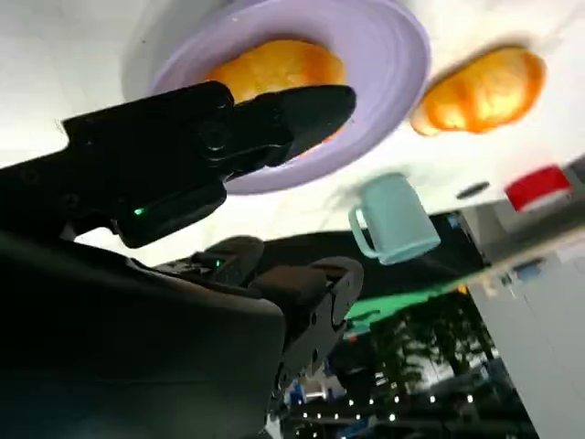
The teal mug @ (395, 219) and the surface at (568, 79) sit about 21.8 centimeters from each other.
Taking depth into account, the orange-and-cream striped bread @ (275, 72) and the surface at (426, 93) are 15.7 centimeters apart.
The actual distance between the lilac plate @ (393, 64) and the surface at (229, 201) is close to 21.8 centimeters.
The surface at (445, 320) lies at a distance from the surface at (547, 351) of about 184.0 centimeters.
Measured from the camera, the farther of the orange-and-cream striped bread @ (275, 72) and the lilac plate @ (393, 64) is the lilac plate.
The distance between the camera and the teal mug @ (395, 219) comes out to 42.6 centimeters.
